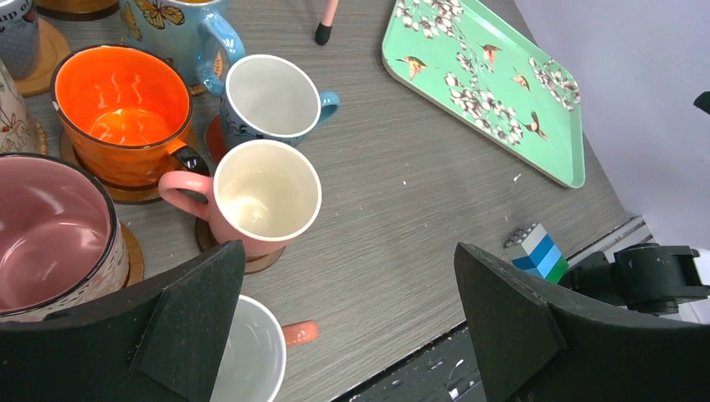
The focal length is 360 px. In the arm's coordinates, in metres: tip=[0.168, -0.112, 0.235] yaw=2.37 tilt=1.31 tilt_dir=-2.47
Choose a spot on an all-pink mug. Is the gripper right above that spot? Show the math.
All-pink mug: at (259, 209)
Spot straight below the gripper: (241, 307)
Offset right in the image ≈ -0.002 m
Offset up in the image ≈ 0.080 m
Image right, in the arm's axes = (cos(yaw), sin(yaw)) = (cos(2.37), sin(2.37)) = (-0.717, 0.697)
Image up, in the arm's axes = (-sin(yaw), cos(yaw)) = (-0.697, -0.717)
Move = offset right × image right + offset up × image up = -0.002 × (-0.717, 0.697) + 0.080 × (-0.697, -0.717) = (-0.054, -0.059) m
Goal = tip + move = (0.168, -0.112) + (-0.054, -0.059) = (0.114, -0.171) m
Length of the move = √((-0.054)² + (-0.059)²) = 0.080 m
Lined up (within 0.02 m)? 0.080 ≥ 0.02, so no
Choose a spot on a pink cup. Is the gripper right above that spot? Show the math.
Pink cup: at (63, 247)
Spot straight below the gripper: (241, 307)
Offset right in the image ≈ -0.142 m
Offset up in the image ≈ 0.034 m
Image right, in the arm's axes = (cos(yaw), sin(yaw)) = (cos(2.37), sin(2.37)) = (-0.717, 0.697)
Image up, in the arm's axes = (-sin(yaw), cos(yaw)) = (-0.697, -0.717)
Move = offset right × image right + offset up × image up = -0.142 × (-0.717, 0.697) + 0.034 × (-0.697, -0.717) = (0.078, -0.123) m
Goal = tip + move = (0.168, -0.112) + (0.078, -0.123) = (0.246, -0.235) m
Length of the move = √(0.078² + (-0.123)²) = 0.146 m
Lined up (within 0.02 m)? 0.146 ≥ 0.02, so no
